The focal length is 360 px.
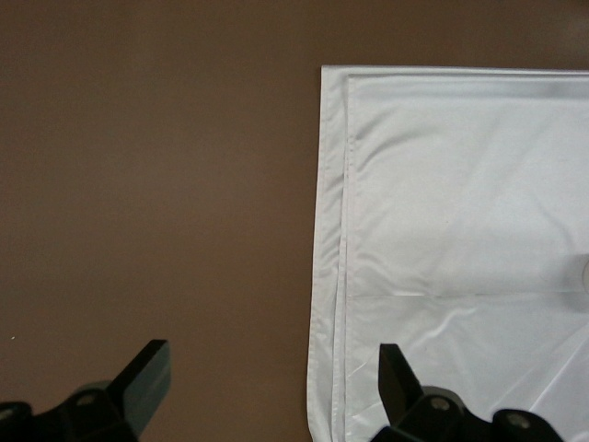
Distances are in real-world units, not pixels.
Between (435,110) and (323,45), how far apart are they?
20.7cm

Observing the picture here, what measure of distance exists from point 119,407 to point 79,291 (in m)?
0.586

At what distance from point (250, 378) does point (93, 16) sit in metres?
0.652

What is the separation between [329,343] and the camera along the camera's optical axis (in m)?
0.595

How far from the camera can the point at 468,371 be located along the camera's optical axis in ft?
1.941

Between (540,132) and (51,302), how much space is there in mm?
859

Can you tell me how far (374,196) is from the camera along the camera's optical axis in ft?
1.895

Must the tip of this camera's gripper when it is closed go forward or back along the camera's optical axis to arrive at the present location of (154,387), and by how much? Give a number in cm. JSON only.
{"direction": "back", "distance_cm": 2.8}

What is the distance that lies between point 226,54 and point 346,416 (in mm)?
632

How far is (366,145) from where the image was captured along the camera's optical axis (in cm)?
57.2

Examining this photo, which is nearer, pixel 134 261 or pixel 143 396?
pixel 143 396

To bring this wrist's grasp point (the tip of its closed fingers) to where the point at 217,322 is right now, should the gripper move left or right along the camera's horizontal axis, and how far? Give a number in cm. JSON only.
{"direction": "left", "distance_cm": 12.4}

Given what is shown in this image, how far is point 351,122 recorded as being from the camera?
57.0 centimetres

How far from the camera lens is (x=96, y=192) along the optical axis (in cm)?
59.2

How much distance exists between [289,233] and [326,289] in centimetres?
11.1

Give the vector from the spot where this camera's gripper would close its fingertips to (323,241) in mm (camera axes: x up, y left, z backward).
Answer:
(35, -53, -421)

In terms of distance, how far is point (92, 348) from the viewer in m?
0.609

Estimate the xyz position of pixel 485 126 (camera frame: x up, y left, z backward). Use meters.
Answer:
(0.157, -0.301, -0.566)

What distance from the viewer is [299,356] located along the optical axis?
600 mm

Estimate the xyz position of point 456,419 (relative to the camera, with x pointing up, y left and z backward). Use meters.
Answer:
(-0.054, -0.044, -0.098)

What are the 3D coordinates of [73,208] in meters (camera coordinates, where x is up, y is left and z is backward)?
(0.027, 0.377, -0.594)

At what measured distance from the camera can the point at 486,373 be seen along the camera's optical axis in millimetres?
591

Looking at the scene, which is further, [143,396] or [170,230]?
[170,230]

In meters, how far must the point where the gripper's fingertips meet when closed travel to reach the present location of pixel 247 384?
0.494
